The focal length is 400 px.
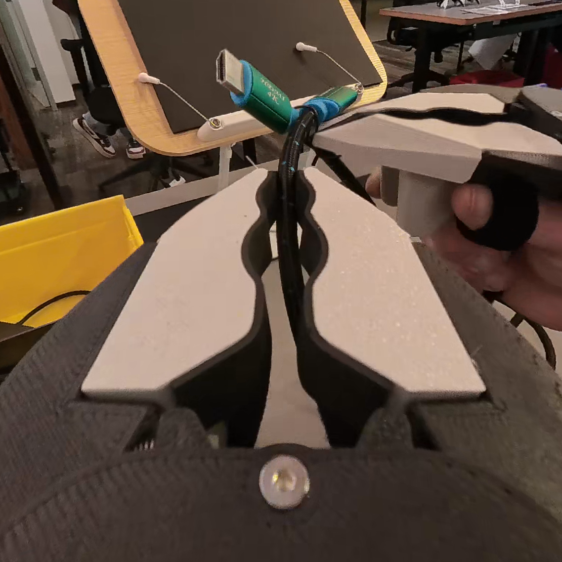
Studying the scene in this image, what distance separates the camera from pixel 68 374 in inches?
2.76

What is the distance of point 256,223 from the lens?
0.099m

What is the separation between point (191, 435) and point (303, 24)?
52.7cm

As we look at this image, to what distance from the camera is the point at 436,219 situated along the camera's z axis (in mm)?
185

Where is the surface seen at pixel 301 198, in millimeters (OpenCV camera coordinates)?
(6, -26, 118)

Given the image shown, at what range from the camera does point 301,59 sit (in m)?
0.441

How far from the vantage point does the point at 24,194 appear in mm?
2044

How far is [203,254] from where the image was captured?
3.57 inches

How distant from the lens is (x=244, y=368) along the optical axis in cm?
7.3

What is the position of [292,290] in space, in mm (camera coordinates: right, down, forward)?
(4, 1, 124)

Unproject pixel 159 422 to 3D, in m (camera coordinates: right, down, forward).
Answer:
(-0.018, 0.020, 0.065)

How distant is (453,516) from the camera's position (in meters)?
0.052

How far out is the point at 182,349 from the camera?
7.3 cm
